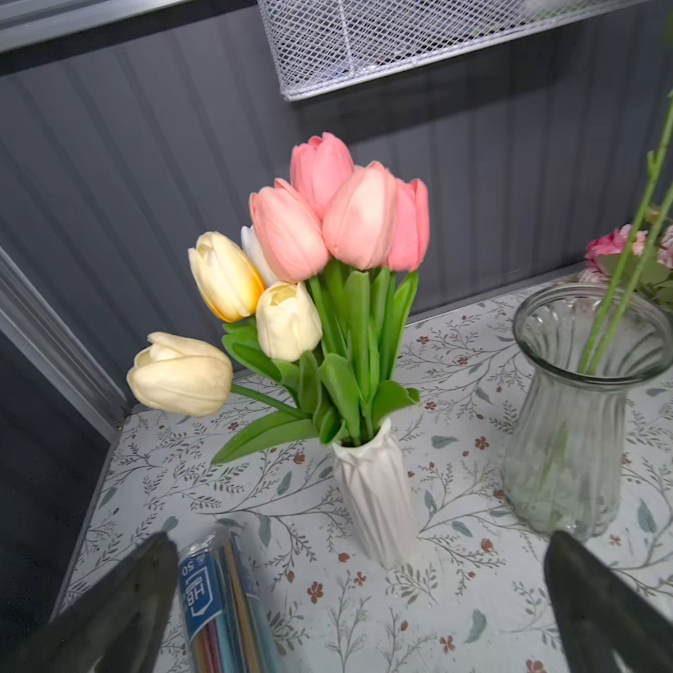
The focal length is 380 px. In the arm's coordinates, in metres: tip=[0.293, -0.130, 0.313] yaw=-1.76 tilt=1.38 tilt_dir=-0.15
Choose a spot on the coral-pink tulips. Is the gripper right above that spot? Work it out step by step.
Coral-pink tulips: pixel (342, 216)
Spot straight below the gripper: below the image
Offset right in the image ≈ 0.002 m
Offset up in the image ≈ 0.119 m
Image right, in the arm's axes = (cos(yaw), sin(yaw)) = (cos(-1.76), sin(-1.76)) = (-0.188, -0.982)
Image up, in the arm's axes = (-sin(yaw), cos(yaw)) = (0.982, -0.188)
Move = offset right · image right + offset up · image up = 0.002 · (-0.188, -0.982) + 0.119 · (0.982, -0.188) = (0.116, -0.024) m
Goal = tip + move = (0.293, -0.130) + (0.116, -0.024) = (0.409, -0.154) m
Length of the move = √(0.116² + (-0.024)²) = 0.118 m
Lined up (within 0.02 m)? 0.118 ≥ 0.02, so no
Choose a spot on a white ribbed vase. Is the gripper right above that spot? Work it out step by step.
White ribbed vase: pixel (374, 495)
Spot straight below the gripper: below the image
Offset right in the image ≈ -0.022 m
Offset up in the image ≈ 0.112 m
Image right, in the arm's axes = (cos(yaw), sin(yaw)) = (cos(-1.76), sin(-1.76)) = (-0.188, -0.982)
Image up, in the arm's axes = (-sin(yaw), cos(yaw)) = (0.982, -0.188)
Move = offset right · image right + offset up · image up = -0.022 · (-0.188, -0.982) + 0.112 · (0.982, -0.188) = (0.114, 0.001) m
Goal = tip + move = (0.293, -0.130) + (0.114, 0.001) = (0.407, -0.129) m
Length of the move = √(0.114² + 0.001²) = 0.114 m
Lined up (within 0.02 m)? 0.114 ≥ 0.02, so no
